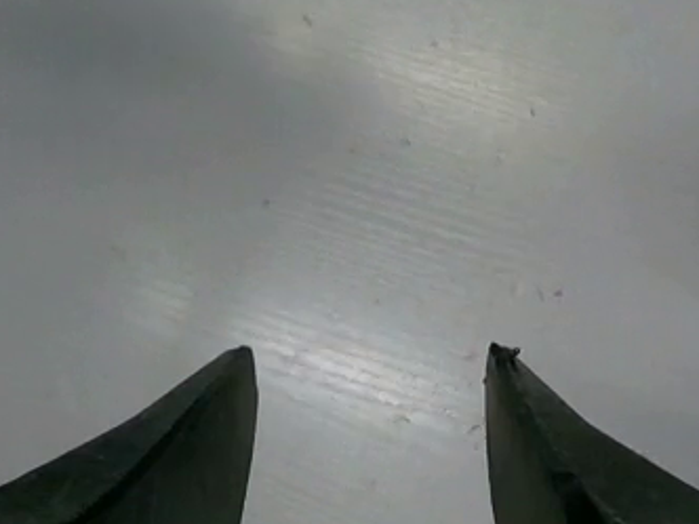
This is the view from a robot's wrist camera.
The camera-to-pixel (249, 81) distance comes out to 331 mm.
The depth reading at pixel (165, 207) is 350 mm.
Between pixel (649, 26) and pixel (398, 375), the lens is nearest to pixel (649, 26).
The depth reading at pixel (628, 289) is 286 mm.
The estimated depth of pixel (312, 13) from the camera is 320 mm.
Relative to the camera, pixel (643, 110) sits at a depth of 280 mm.
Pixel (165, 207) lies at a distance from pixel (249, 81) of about 64 mm.
